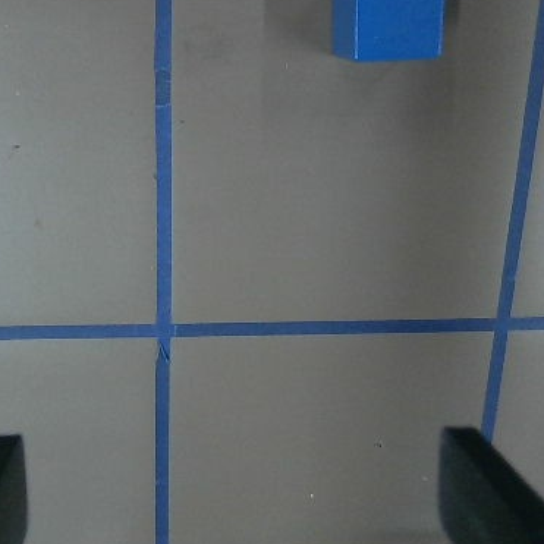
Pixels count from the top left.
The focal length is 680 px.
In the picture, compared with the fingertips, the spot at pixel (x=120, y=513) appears lower.
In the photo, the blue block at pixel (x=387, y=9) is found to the right of the gripper.
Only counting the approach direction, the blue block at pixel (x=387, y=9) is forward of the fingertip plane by 228 mm.
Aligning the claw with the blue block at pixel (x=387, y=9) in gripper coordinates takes 102 mm to the right and 138 mm up.
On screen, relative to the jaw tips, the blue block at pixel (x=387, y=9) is higher.
